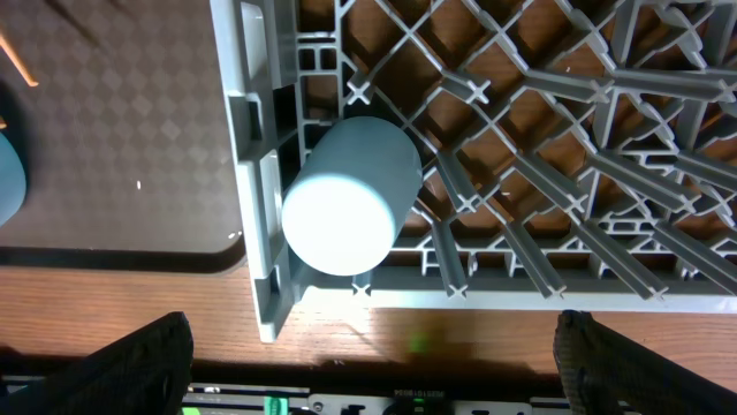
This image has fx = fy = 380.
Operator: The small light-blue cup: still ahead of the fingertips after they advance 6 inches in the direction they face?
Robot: No.
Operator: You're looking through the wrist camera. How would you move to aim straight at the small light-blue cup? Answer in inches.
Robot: Left: 0.4 inches; up: 0.0 inches.
